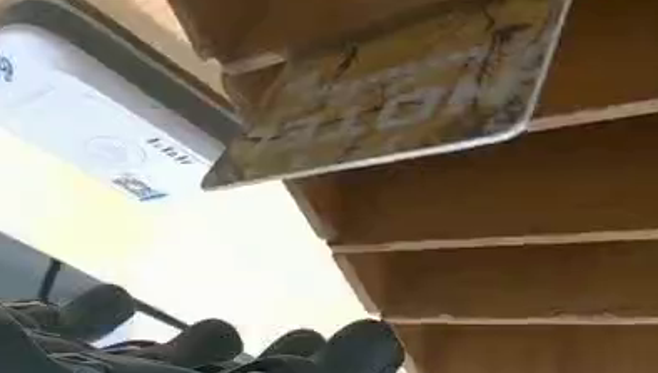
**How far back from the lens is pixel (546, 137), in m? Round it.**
0.16m

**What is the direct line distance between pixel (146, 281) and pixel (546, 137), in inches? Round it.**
19in

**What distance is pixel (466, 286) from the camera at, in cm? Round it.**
18cm

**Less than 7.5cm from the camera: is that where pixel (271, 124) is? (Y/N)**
N

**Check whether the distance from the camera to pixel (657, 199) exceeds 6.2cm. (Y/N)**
Y

